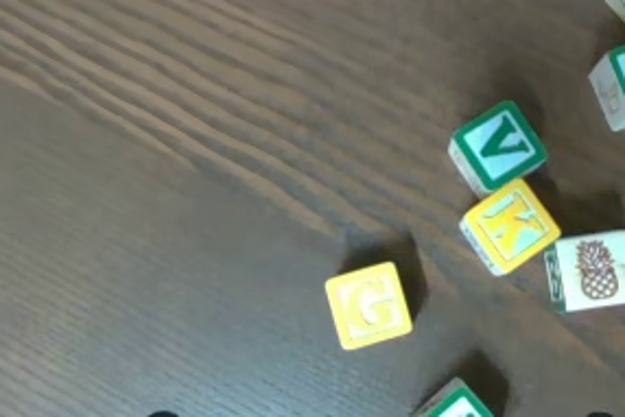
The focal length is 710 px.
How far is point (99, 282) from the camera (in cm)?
32.9
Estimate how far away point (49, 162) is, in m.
0.337
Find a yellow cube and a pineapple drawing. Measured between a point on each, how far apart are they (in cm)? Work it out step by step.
Yellow cube: at (510, 228), depth ≈ 29.4 cm
Pineapple drawing: at (593, 256), depth ≈ 29.1 cm
Offset in the image plane ≈ 3.5 cm
Depth offset = 29.4 − 29.1 = 0.3 cm
Total distance = √(offset in the image plane² + depth offset²) = √(3.5² + 0.3²) = 3.5 cm
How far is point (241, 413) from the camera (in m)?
0.318
